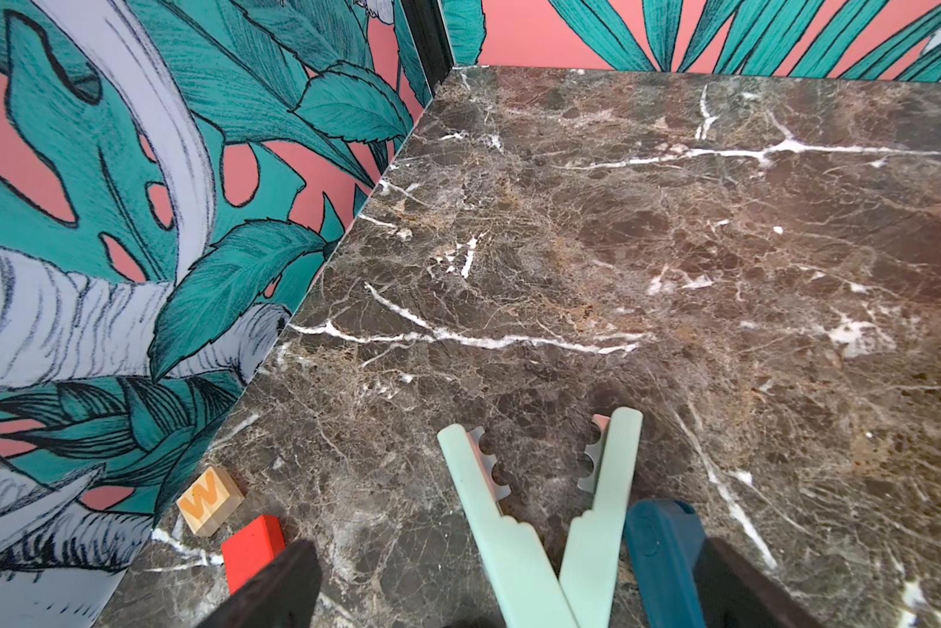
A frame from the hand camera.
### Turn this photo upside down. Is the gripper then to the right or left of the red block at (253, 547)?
left

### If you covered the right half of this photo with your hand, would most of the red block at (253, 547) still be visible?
yes

